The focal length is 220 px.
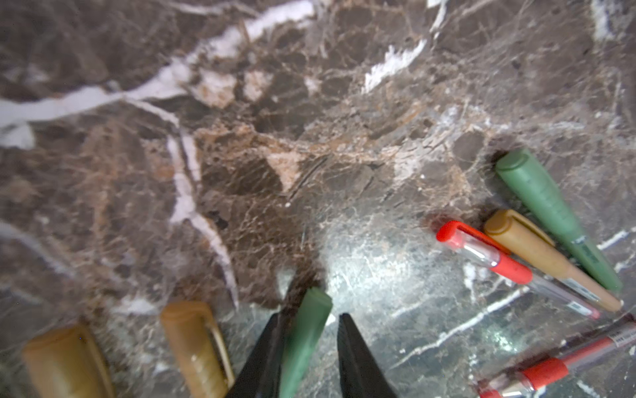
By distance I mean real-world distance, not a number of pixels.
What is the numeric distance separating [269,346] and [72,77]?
0.100 meters

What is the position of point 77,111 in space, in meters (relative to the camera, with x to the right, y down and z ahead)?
(-0.074, -0.026, 0.070)

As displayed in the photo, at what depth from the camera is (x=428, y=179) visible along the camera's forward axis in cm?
10.3

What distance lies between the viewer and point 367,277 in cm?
11.0

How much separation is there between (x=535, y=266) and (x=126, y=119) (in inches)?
7.90

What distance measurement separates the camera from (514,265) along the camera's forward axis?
11.7 centimetres

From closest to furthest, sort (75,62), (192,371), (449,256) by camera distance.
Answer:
(75,62) → (192,371) → (449,256)

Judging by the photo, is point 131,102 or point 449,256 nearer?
point 131,102

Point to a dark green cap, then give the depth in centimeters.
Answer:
(306, 331), 9.3 centimeters

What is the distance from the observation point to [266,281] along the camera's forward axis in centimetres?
9.9

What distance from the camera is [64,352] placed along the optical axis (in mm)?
75

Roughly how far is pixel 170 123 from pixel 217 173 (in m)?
0.021

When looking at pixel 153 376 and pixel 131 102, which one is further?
pixel 153 376

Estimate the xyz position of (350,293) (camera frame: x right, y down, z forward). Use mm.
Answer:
(20, 44, 111)

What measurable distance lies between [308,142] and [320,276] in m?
0.058

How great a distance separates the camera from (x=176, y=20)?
69 millimetres

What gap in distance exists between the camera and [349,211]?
0.324 feet

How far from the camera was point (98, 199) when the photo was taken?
7.7cm
